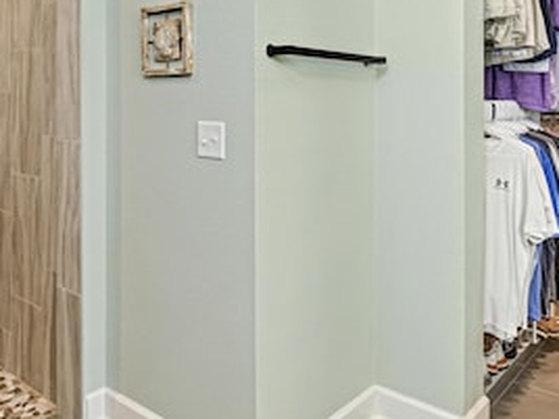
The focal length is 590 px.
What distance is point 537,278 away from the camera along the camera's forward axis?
2572 millimetres

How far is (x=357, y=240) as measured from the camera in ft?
7.58

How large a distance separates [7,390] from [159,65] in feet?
5.44

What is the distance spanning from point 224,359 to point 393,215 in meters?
0.85

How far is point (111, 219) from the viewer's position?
7.47 feet

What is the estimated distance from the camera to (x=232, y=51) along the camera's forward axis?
176cm

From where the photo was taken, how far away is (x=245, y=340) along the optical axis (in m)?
1.90

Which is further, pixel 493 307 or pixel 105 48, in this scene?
pixel 493 307

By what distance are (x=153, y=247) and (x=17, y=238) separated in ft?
2.98

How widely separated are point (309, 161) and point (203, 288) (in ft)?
1.80

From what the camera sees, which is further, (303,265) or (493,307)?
(493,307)

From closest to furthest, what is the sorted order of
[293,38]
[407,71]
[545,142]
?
[293,38] → [407,71] → [545,142]

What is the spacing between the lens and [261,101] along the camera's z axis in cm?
176

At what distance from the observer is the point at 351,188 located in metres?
2.23

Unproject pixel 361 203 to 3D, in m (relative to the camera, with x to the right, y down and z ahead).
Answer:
(0.30, -0.04, 2.30)

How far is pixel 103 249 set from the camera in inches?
90.6

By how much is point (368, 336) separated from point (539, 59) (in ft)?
4.79

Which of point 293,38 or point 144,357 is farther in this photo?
point 144,357

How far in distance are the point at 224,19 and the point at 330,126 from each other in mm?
549

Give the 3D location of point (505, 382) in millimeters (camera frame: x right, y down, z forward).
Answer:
(975, 732, 2875)

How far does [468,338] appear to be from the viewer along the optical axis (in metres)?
2.29

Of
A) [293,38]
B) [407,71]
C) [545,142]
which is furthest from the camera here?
[545,142]

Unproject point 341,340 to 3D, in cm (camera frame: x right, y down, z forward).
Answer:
(21, 45, 226)
